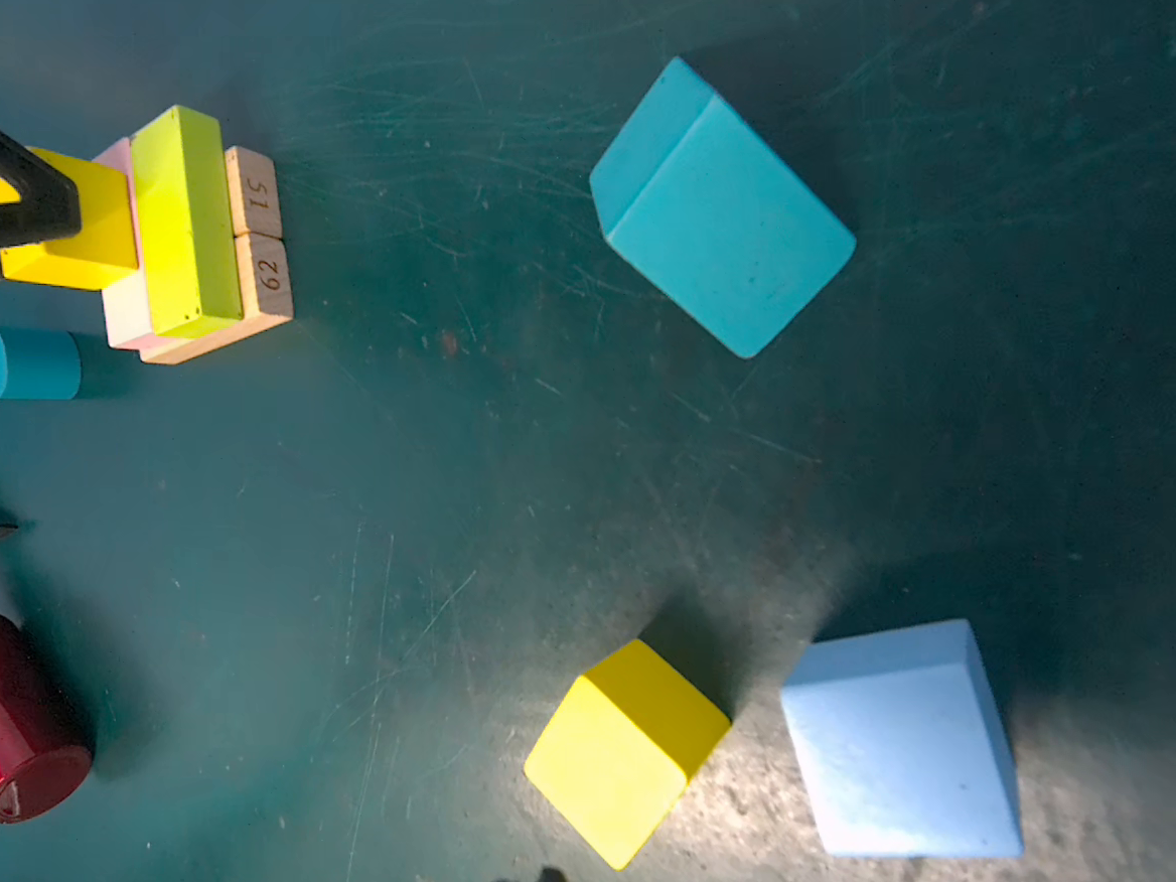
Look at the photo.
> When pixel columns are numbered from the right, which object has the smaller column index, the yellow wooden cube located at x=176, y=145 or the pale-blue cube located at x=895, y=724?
the pale-blue cube
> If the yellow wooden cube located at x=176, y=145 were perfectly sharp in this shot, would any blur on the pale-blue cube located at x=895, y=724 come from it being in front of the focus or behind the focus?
in front of the focus
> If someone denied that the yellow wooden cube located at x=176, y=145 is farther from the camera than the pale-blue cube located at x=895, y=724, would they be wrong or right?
wrong
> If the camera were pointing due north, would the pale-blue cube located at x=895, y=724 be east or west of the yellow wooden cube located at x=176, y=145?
east
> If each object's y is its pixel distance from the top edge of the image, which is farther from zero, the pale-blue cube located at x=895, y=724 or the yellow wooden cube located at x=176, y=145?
the pale-blue cube
